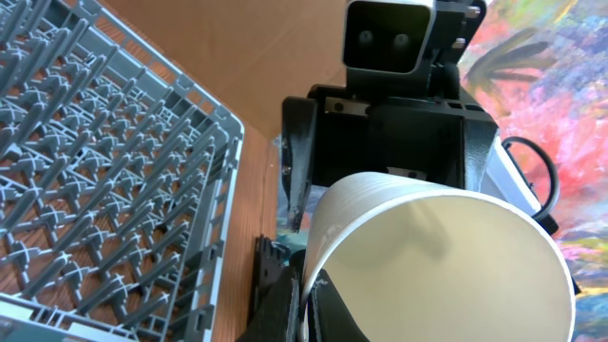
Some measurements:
Say the depth of pixel x=389, y=53. Report lengths in meters. Digits only.

0.168

From this vantage point, how far off is pixel x=229, y=288 (meters)? Digits only.

0.513

Is the camera more than 0.4 m away from pixel x=572, y=106? Reply YES or NO.

YES

